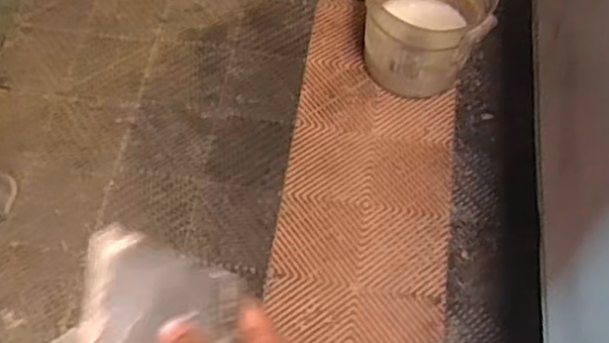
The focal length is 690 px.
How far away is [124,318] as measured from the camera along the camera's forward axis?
413mm

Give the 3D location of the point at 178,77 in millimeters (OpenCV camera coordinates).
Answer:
(-329, -245, 1791)

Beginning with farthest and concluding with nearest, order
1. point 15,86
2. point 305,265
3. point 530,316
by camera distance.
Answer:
point 15,86 > point 305,265 > point 530,316

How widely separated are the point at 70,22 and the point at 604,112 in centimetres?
139.1

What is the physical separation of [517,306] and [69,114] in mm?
1160

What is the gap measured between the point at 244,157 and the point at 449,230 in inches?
20.65

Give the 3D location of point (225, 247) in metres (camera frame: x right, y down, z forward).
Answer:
(-0.180, 0.172, 1.560)

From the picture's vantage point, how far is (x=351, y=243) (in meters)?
1.60

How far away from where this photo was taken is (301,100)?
5.808 ft

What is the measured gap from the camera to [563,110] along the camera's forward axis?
1.26m

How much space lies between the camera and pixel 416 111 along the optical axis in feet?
5.82

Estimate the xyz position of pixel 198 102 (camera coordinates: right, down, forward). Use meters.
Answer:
(-0.272, -0.177, 1.760)

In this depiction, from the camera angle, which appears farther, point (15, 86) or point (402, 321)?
point (15, 86)

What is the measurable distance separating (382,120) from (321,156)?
7.71 inches

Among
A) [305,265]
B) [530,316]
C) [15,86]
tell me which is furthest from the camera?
[15,86]

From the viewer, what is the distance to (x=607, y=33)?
3.550 feet

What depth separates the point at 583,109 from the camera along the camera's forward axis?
116.9 centimetres

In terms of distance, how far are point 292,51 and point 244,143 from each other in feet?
0.99

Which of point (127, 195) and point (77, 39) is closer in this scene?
point (127, 195)

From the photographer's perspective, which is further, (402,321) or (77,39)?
(77,39)

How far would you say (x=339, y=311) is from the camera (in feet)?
5.00

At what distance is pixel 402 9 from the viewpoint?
180.9cm

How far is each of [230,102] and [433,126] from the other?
52.4cm
